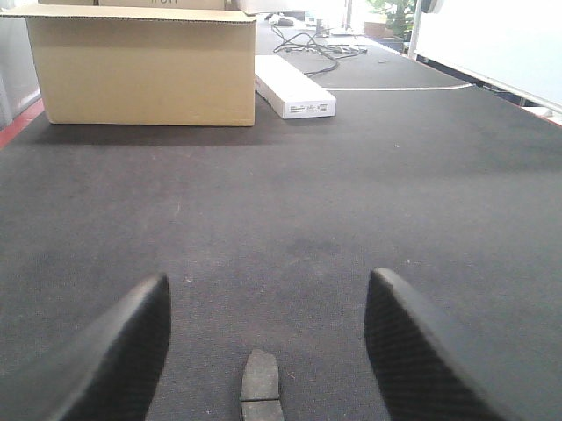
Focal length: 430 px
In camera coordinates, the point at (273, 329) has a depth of 0.442 metres.
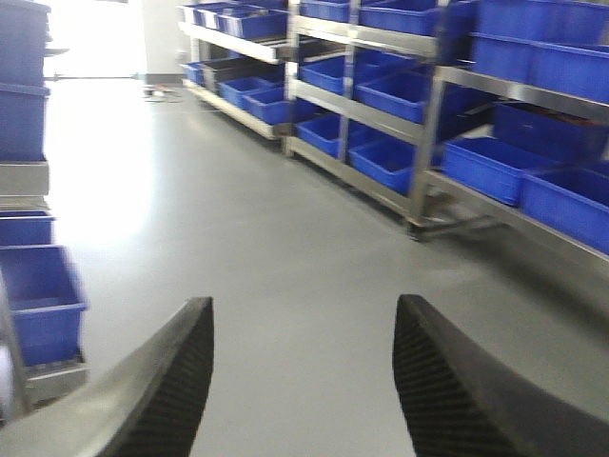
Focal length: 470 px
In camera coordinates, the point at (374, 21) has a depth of 2.510 metres.
